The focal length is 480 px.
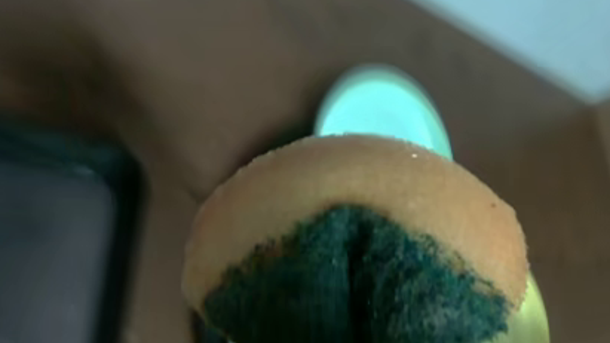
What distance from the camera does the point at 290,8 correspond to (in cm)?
50.4

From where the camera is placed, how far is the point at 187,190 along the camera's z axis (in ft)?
1.239

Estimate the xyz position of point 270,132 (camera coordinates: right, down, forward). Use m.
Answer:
(-0.030, -0.035, 0.441)

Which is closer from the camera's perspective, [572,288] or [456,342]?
[456,342]

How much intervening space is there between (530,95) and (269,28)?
522mm

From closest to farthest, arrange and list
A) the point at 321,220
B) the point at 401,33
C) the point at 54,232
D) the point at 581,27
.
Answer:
the point at 321,220
the point at 54,232
the point at 401,33
the point at 581,27

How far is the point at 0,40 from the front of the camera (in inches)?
13.15

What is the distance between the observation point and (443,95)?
62.5 cm

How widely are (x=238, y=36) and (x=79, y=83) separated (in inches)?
6.00

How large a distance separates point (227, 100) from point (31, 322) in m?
0.216

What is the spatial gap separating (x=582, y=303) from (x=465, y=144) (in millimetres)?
302

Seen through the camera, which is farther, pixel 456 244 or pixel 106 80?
pixel 106 80

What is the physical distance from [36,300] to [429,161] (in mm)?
295

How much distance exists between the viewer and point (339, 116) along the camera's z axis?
1.469 ft

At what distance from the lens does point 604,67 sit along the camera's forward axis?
0.855 metres

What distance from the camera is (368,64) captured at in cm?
55.1

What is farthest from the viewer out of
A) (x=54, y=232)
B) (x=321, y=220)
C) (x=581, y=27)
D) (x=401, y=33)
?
(x=581, y=27)

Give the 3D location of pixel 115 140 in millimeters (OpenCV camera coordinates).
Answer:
(-135, -23, 358)

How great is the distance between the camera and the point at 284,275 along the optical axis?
0.213 feet

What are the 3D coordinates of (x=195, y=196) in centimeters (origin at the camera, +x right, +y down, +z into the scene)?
(-8.3, 1.9, 38.0)

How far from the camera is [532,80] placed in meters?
0.810

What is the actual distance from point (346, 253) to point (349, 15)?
53.5 centimetres

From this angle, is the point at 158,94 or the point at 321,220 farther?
the point at 158,94
